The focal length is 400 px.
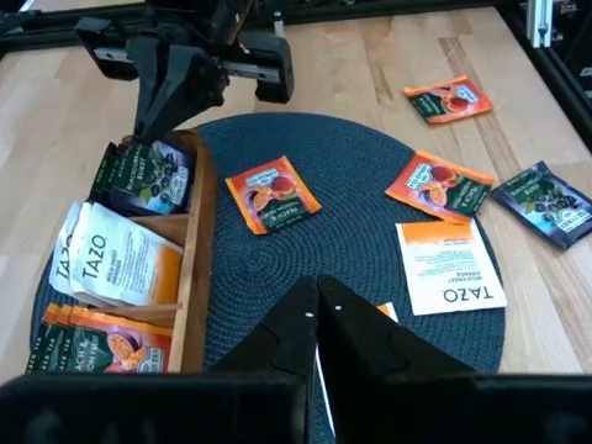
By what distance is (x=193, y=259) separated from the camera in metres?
0.287

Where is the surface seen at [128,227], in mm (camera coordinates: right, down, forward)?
(-127, 4, 297)

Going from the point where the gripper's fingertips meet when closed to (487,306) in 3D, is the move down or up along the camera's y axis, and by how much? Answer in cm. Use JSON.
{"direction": "down", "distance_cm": 4.2}

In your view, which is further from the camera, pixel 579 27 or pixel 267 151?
pixel 579 27

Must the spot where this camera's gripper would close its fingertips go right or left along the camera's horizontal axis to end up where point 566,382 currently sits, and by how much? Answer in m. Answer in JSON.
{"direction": "right", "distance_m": 0.018}

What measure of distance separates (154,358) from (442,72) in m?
0.431

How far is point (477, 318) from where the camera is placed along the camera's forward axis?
29.4cm

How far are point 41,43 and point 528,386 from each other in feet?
2.370

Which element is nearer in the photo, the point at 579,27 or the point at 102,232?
the point at 102,232

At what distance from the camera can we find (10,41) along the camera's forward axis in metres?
0.568

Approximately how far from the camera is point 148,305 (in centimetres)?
28.2

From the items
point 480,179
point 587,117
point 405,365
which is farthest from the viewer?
point 587,117

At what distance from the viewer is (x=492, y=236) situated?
0.339 meters

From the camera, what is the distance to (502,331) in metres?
0.288

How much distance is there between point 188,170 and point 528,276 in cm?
29.3

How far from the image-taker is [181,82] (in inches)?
11.70

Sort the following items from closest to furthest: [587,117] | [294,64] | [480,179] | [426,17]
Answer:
1. [480,179]
2. [587,117]
3. [294,64]
4. [426,17]

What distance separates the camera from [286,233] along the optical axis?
0.351 metres

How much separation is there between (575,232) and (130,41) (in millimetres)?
389

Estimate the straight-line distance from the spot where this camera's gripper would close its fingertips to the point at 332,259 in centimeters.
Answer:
22.4

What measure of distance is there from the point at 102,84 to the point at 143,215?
29.1 cm

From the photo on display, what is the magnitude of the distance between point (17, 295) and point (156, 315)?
0.520ft

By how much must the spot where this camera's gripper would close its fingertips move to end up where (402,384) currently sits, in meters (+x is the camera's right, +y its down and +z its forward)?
(0.009, 0.002, -0.056)

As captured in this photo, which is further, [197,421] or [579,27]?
[579,27]

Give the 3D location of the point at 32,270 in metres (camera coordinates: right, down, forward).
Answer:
(-0.237, 0.044, 0.346)

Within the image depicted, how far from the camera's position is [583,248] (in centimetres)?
32.7

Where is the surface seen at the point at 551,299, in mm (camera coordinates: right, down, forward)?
(191, 58, 303)
